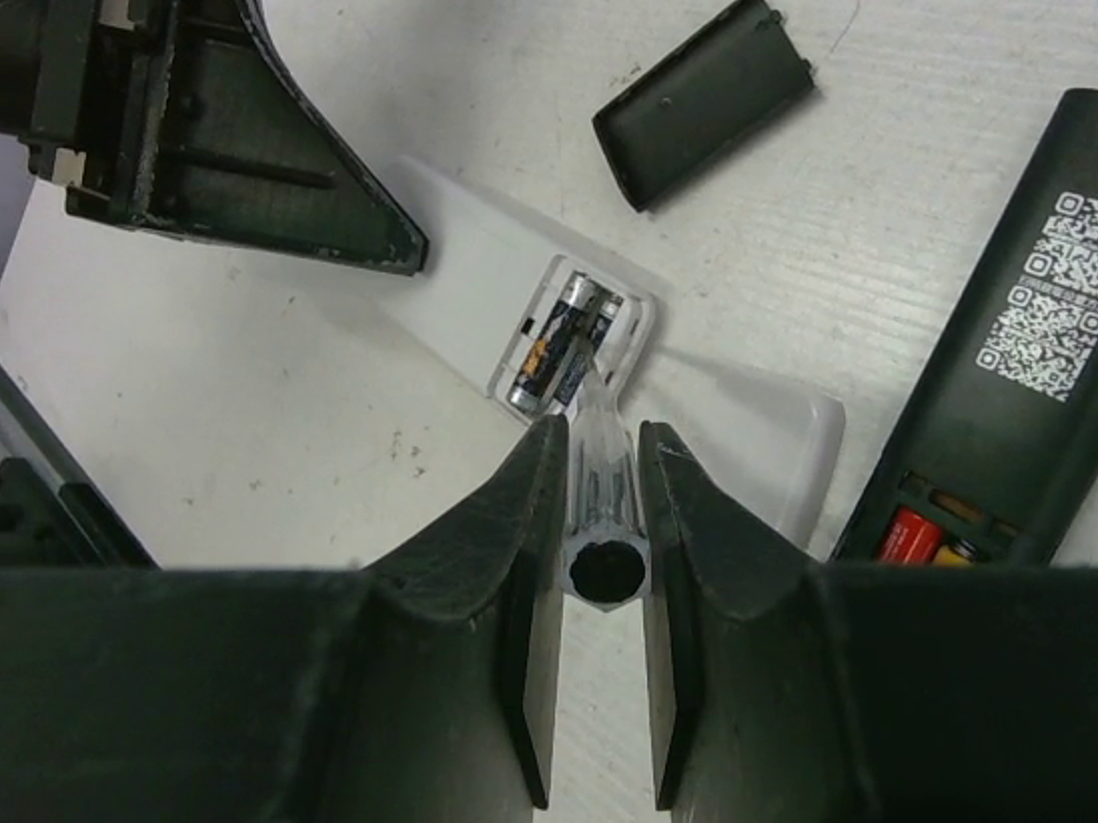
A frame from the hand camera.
Operator: For someone behind the camera facing the same way, is the red battery seen at column 912, row 541 on their left-hand side?
Robot: no
Operator: After a vertical flip of this frame, where would the red battery seen at column 912, row 541 appear: left or right?
Robot: right
